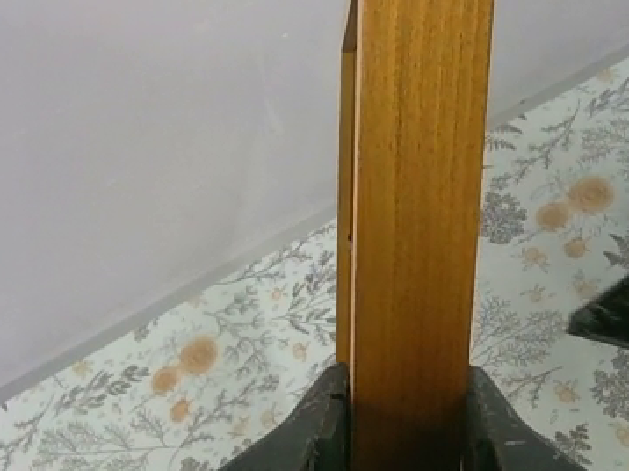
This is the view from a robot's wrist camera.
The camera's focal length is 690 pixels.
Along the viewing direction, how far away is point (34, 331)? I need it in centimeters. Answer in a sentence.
Relative to the camera, point (34, 331) sits at a depth of 72.4 cm.

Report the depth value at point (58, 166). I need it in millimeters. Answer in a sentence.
Point (58, 166) is at a depth of 591 mm.

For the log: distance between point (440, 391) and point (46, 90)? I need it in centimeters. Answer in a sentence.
The segment joining point (440, 391) and point (46, 90) has a length of 48.8 cm.

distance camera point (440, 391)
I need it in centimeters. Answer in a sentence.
The distance from the camera to point (440, 391) is 12.3 cm.

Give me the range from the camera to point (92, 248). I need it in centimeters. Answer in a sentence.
The z-distance from the camera to point (92, 248) is 66.8 cm.

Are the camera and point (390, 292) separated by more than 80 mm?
Yes.

